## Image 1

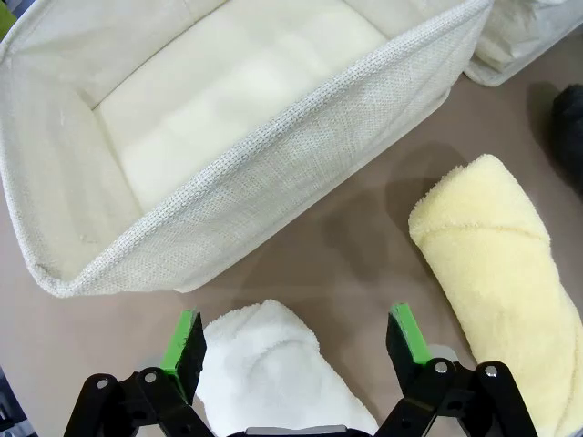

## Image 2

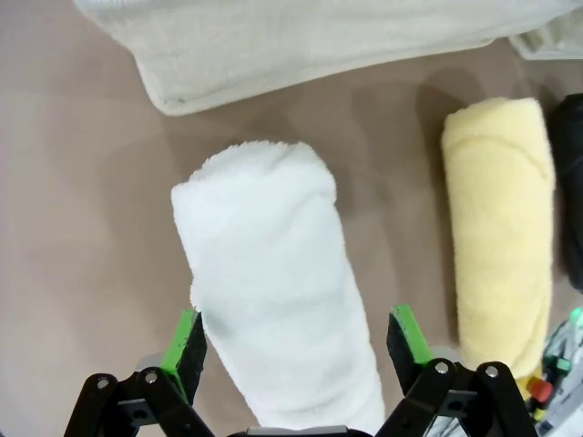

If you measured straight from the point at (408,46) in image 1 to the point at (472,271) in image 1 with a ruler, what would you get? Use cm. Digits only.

12.5

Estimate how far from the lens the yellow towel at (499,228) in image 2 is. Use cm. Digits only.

18.0

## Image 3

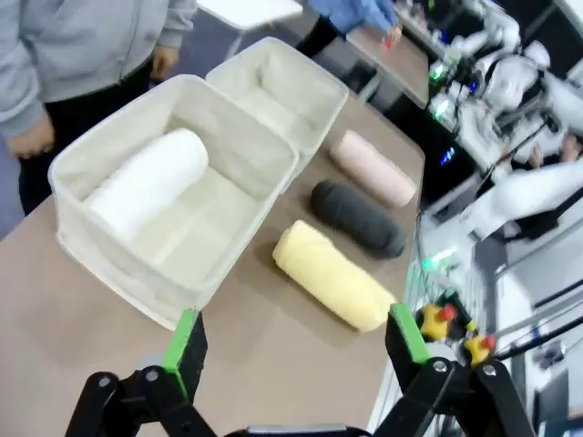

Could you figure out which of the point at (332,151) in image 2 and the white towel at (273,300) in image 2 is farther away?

point at (332,151) in image 2

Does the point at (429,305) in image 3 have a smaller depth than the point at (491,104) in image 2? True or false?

False.

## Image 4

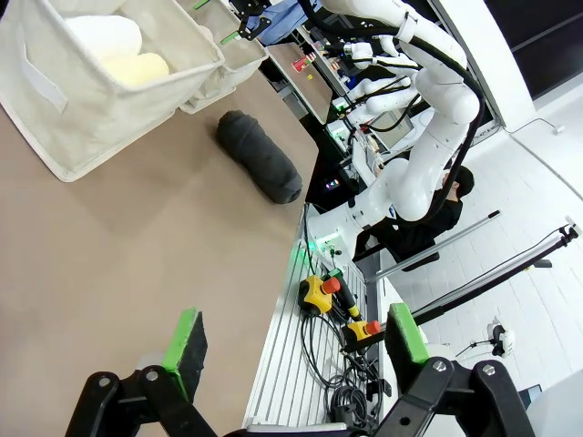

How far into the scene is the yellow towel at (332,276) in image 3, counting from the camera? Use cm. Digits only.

48.7

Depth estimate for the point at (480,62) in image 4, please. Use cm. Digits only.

324.9

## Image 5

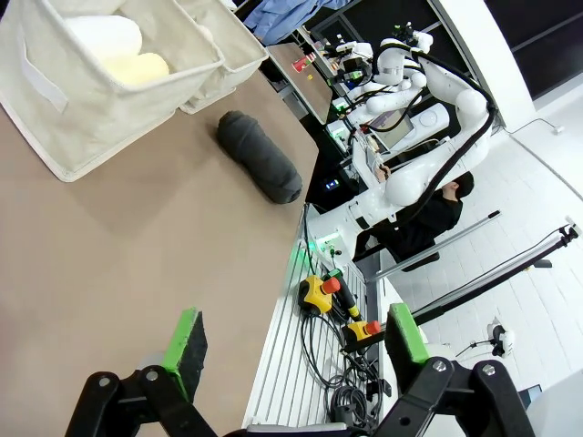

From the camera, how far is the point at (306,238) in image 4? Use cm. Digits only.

102.6

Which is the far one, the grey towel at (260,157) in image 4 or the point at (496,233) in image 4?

point at (496,233) in image 4

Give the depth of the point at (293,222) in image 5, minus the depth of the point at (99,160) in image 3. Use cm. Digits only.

32.7

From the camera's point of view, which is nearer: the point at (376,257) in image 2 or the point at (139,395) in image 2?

point at (139,395) in image 2

